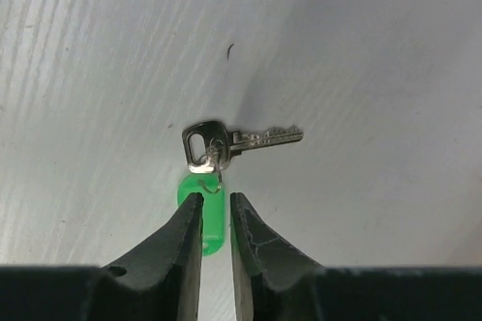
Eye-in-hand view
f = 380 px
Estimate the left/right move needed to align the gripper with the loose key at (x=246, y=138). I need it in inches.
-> 0.5 inches right
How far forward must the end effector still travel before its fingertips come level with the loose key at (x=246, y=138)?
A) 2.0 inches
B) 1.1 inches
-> B)
